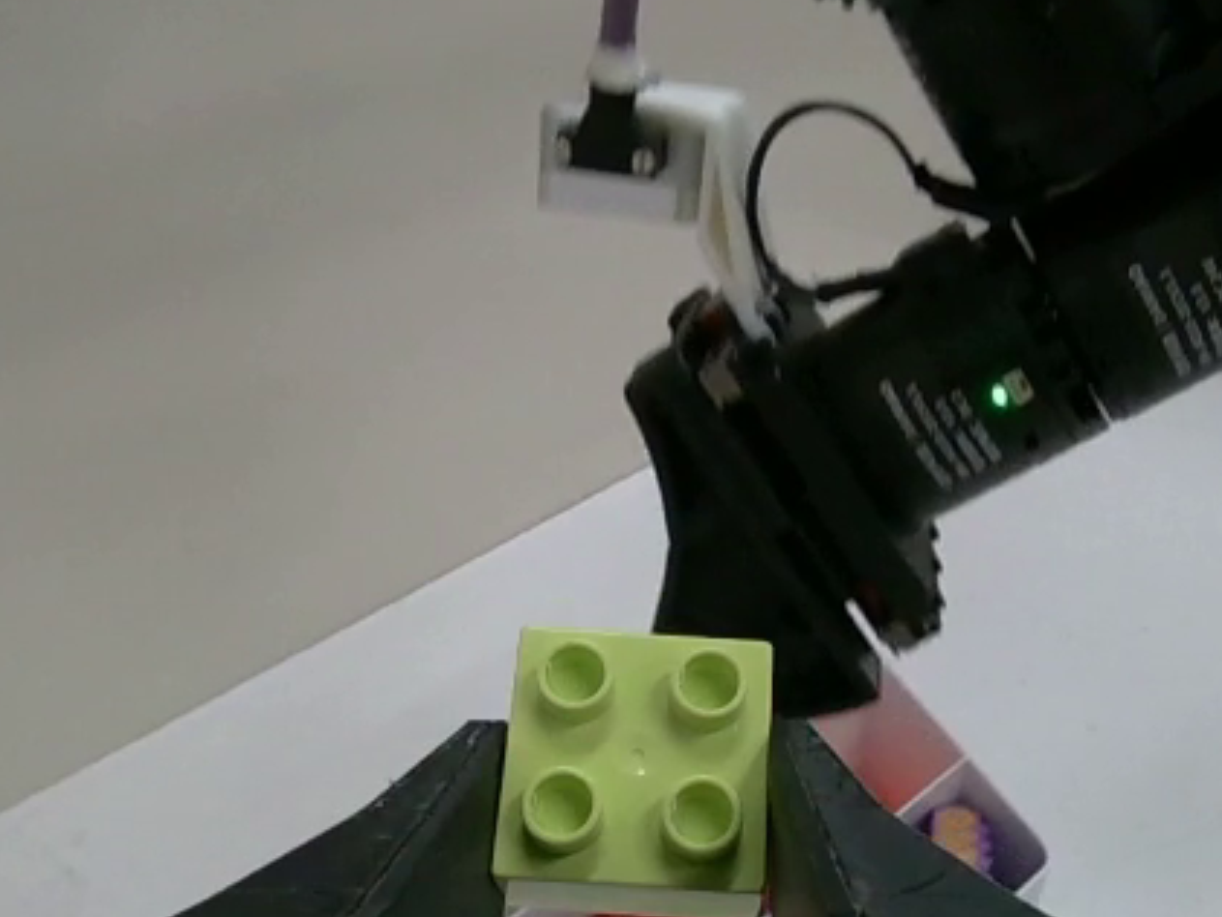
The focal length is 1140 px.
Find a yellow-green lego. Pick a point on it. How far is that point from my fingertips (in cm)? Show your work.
Where the fingertips would meet: pixel (631, 743), depth ≈ 14.9 cm
Yellow-green lego: pixel (640, 735), depth ≈ 13.3 cm
Ahead = object depth - fingertip depth = 13.3 - 14.9 = -1.6 cm
Right of the fingertips ≈ 0.2 cm
Down from the fingertips ≈ -0.3 cm
Total distance = sqrt(ahead^2 + right^2 + down^2) = sqrt((-1.6)^2 + 0.2^2 + (-0.3)^2) = 1.6 cm
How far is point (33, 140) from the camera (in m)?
0.434
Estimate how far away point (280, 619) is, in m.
0.630
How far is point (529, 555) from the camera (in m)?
0.708
